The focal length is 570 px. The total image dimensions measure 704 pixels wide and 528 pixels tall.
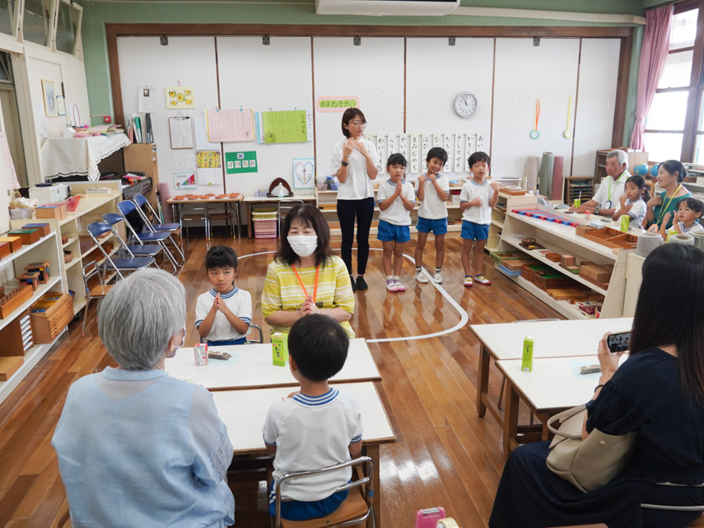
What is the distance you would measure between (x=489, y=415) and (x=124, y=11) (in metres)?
7.47

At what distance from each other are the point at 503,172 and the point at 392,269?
3552 millimetres

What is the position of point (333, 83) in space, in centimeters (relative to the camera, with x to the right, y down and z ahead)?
(-27, -268, 853)

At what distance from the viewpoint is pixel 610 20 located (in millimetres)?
8694

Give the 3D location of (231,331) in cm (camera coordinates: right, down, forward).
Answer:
(-69, 39, 331)

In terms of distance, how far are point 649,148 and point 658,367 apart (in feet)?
27.0

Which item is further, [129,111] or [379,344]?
[129,111]

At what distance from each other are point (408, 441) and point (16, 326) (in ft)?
9.56

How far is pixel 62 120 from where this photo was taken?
22.8 feet

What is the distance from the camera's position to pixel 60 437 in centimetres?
141

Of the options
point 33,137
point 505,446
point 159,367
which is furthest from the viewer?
point 33,137

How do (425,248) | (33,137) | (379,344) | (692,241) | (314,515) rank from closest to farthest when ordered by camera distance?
(314,515), (692,241), (379,344), (33,137), (425,248)

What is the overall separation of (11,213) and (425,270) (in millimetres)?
4186

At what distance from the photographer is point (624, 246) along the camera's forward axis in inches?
185

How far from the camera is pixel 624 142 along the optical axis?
29.8ft

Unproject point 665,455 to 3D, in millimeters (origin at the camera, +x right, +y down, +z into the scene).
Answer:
(988, 602, 1809)

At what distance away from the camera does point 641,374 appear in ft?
5.81

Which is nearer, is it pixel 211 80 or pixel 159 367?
pixel 159 367

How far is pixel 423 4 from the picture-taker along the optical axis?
25.0ft

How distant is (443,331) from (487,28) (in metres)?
5.62

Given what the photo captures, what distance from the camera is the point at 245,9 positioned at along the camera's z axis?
8.14 metres

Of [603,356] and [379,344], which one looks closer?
[603,356]

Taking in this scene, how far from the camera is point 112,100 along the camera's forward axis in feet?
26.8
